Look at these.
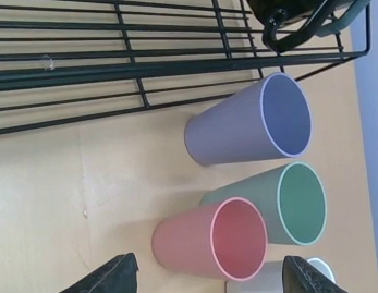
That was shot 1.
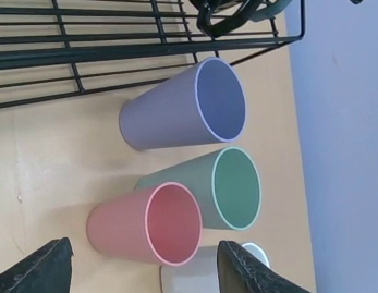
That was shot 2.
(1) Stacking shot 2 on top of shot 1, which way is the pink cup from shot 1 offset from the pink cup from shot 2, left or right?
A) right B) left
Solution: A
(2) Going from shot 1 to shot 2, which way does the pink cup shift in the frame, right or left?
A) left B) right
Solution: A
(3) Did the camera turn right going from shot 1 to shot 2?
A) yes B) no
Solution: A
